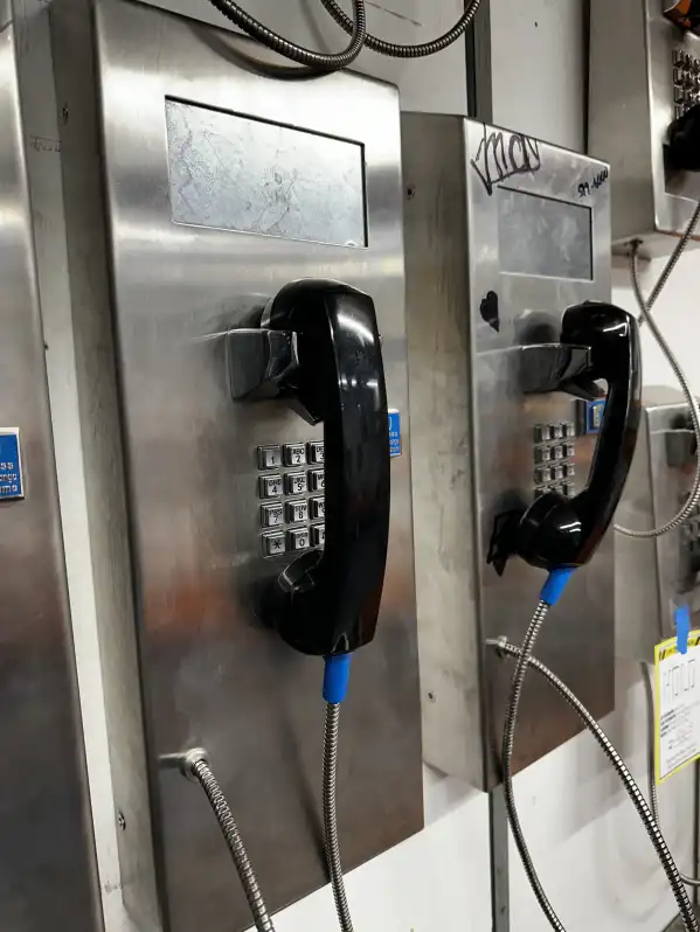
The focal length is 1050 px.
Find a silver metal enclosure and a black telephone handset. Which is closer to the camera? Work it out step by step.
Silver metal enclosure: at (491, 428), depth ~ 75.2 cm
Black telephone handset: at (351, 465), depth ~ 59.4 cm
Depths: 59.4 < 75.2
Answer: black telephone handset
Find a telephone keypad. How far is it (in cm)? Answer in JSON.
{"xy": [291, 496], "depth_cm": 63.9}
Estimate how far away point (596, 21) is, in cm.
94.6
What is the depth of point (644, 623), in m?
1.001
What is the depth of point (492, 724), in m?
0.779
